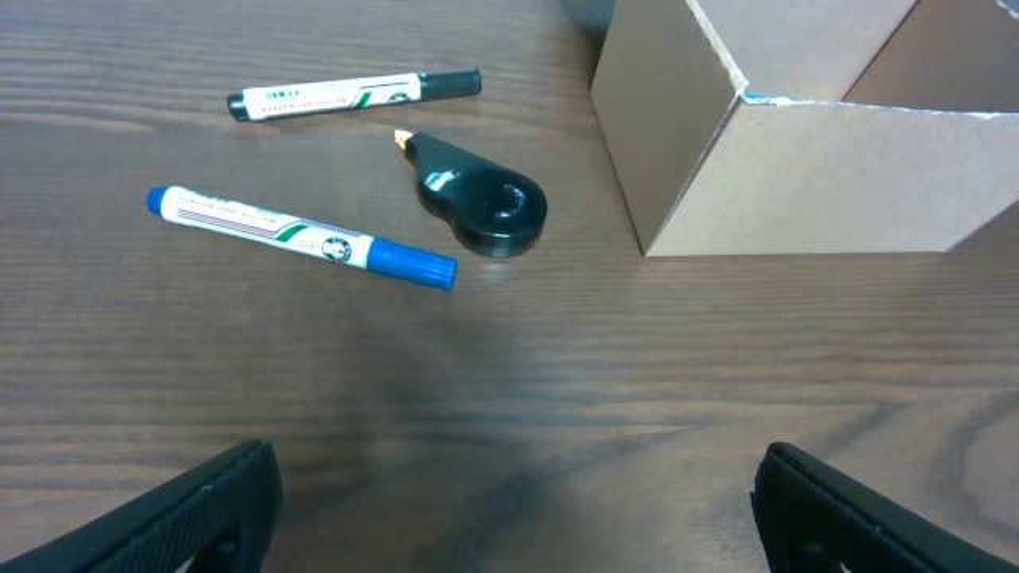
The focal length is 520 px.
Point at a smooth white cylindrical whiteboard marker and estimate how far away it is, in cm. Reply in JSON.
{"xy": [260, 104], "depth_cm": 26.9}
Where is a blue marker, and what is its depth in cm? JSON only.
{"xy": [284, 231], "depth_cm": 22.6}
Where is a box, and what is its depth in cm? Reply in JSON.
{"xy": [839, 152], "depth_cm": 21.1}
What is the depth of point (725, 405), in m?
0.227
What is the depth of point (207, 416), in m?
0.193
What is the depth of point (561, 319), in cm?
23.9
